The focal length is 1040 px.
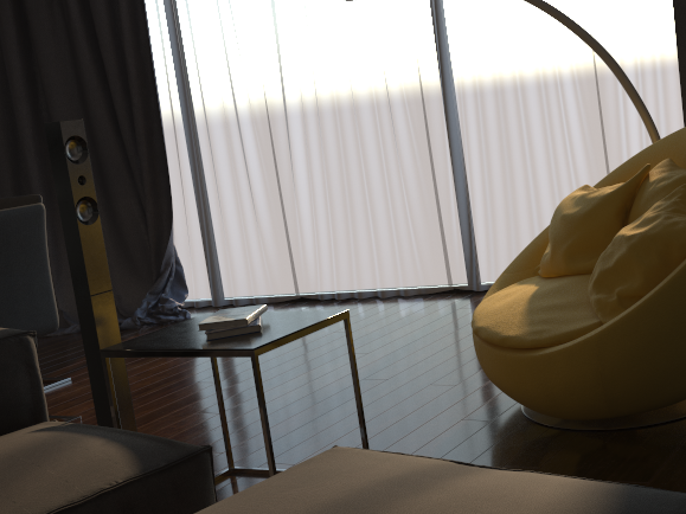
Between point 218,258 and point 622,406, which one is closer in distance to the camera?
point 622,406

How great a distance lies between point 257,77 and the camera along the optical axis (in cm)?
681

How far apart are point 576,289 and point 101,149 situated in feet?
14.5

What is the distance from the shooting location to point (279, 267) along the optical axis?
701 cm

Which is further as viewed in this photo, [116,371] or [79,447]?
[116,371]

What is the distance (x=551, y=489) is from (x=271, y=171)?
5044mm

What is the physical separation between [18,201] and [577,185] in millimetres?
2941

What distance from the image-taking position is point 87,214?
12.2 feet

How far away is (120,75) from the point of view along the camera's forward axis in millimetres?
7133

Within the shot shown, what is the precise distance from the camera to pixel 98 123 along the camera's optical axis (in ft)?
23.8

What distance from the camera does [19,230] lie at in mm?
4668

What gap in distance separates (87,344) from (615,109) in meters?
3.25

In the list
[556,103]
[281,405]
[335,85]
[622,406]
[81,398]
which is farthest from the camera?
[335,85]

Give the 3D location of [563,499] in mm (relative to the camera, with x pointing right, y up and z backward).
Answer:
(411, -459, -1952)

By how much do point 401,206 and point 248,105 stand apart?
1236 mm

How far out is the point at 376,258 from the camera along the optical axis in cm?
661

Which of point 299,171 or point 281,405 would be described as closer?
point 281,405

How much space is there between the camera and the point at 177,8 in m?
7.01

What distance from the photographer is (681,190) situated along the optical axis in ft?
11.4

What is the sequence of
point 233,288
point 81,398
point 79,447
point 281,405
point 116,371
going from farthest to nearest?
point 233,288, point 81,398, point 281,405, point 116,371, point 79,447

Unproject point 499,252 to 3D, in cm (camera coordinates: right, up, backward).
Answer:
(92, 2, -617)

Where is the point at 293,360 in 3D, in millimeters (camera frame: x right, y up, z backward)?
(-236, -511, -5369)

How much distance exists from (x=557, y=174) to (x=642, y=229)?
8.47ft
